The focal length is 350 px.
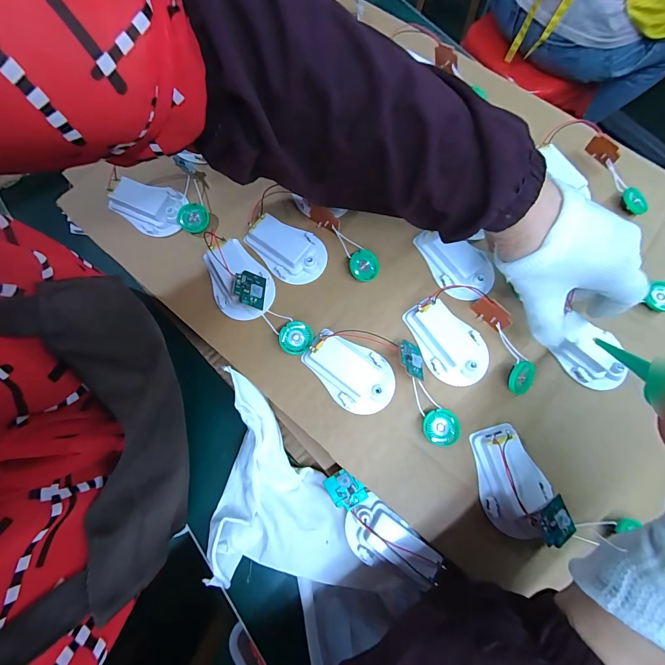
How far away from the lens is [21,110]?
14.0 centimetres

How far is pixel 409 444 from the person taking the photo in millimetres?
285

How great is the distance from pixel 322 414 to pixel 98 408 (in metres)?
0.160

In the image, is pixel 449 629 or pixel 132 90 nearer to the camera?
pixel 132 90

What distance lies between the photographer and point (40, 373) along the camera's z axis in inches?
7.02

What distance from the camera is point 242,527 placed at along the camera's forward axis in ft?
0.977

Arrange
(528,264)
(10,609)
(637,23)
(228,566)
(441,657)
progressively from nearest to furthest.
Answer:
(10,609) < (441,657) < (528,264) < (228,566) < (637,23)

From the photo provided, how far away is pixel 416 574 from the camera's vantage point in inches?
10.29

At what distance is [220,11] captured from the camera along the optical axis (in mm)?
159

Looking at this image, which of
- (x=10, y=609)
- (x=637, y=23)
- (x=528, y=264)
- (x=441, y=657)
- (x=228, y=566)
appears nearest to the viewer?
(x=10, y=609)

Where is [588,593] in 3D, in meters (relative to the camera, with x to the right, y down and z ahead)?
(0.121, 0.124, 0.171)

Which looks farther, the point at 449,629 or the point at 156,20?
the point at 449,629

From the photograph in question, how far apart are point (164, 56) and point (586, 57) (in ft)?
3.086

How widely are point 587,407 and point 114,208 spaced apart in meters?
0.472

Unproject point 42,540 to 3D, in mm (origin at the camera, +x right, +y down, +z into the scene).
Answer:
(-143, 103, 166)

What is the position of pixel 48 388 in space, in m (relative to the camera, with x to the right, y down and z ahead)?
(-0.152, 0.030, 0.180)

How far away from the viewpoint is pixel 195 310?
0.312 m

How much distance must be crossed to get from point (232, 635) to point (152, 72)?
875 millimetres

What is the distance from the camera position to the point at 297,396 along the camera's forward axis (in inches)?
11.61

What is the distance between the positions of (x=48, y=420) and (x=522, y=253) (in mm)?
307

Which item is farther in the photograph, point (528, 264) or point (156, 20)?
point (528, 264)

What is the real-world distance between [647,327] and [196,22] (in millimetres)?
404

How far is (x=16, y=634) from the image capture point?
5.69 inches
